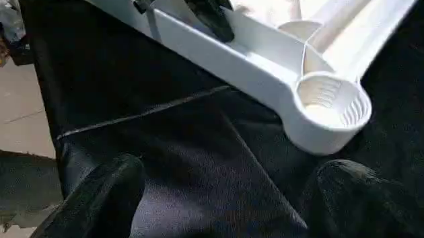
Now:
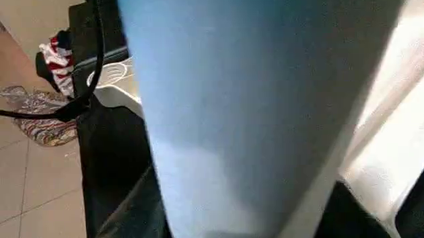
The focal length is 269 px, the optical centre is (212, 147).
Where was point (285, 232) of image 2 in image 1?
out of view
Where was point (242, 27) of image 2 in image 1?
out of view
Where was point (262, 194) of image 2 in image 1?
out of view
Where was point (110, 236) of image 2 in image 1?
on the gripper
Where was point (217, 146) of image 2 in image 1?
out of view
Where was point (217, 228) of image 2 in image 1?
out of view
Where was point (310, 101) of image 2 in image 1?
out of view
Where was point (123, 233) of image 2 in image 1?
on the gripper
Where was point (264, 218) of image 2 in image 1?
out of view
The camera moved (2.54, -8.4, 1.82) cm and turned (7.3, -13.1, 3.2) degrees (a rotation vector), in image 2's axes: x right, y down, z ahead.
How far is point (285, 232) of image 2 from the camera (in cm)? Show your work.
In image 1: out of view, so can't triangulate
Depth by eye ≈ 6.1 cm
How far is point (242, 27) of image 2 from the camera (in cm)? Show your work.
In image 1: out of view, so can't triangulate
Depth by eye ≈ 3.7 cm
